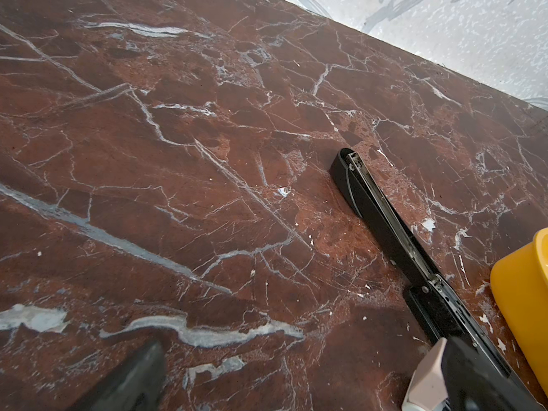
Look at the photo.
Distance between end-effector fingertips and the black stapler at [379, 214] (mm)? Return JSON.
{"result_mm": 186}
